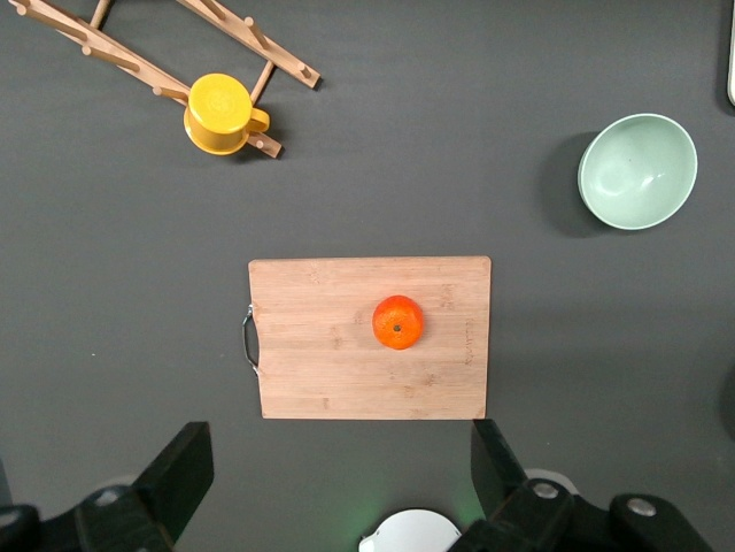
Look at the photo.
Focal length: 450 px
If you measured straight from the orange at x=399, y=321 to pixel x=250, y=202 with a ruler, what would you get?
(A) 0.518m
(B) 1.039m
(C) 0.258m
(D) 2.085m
C
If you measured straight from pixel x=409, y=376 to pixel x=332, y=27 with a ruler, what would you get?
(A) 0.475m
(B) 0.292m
A
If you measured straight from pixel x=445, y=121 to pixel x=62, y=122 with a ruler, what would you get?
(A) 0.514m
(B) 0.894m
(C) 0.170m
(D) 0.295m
A
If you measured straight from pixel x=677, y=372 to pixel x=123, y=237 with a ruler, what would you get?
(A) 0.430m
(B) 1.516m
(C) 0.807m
C
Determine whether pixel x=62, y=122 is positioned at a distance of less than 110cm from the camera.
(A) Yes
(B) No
A
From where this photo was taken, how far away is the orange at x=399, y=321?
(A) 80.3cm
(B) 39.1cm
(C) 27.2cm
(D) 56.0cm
D
